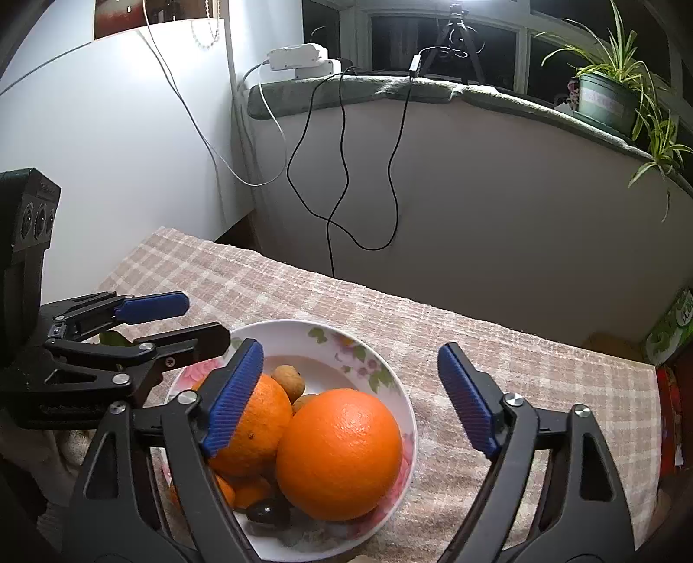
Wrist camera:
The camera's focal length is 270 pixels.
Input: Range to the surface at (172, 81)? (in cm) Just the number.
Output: 31.7
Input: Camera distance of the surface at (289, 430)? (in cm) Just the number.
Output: 11.8
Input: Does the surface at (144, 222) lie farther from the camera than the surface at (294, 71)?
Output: no
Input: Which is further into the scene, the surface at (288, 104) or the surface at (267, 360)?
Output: surface at (288, 104)
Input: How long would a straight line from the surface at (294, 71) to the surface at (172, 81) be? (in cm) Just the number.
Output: 26.2
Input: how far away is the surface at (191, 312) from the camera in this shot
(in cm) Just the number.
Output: 25.3
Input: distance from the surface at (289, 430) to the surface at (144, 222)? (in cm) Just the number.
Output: 47.2
